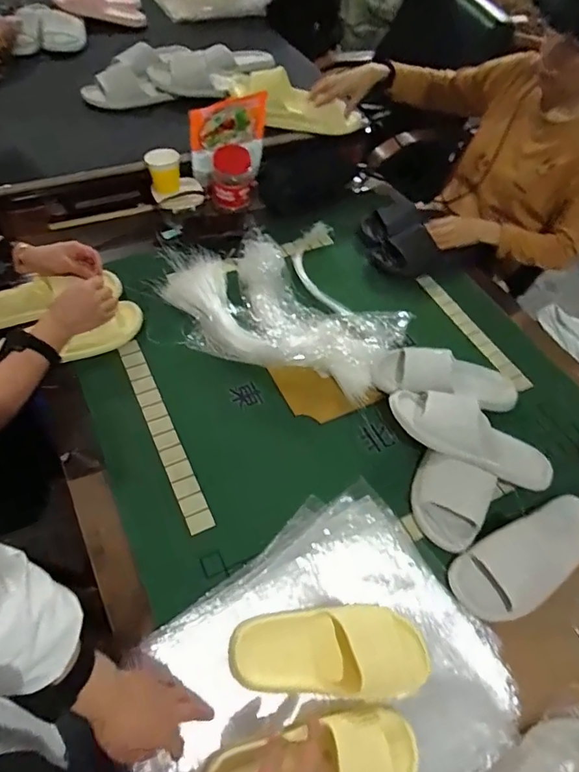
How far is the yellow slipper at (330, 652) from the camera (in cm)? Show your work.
Opposite edges: (228, 652), (428, 652)
Actual size across the line of sight ≈ 25.2 cm
Size in pixels = 428 − 228 = 200 px
Focal length ≈ 490 px
Distance from the camera = focal length × actual size / size in pixels = 490 × 25.2 / 200 = 61.7 cm
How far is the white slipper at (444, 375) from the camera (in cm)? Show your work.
Opposite edges: (372, 367), (517, 392)
Actual size across the line of sight ≈ 27.2 cm
Size in pixels = √((517 − 372)² + (392 − 367)²) = 147 px
Distance from the camera = focal length × actual size / size in pixels = 490 × 27.2 / 147 = 90.7 cm
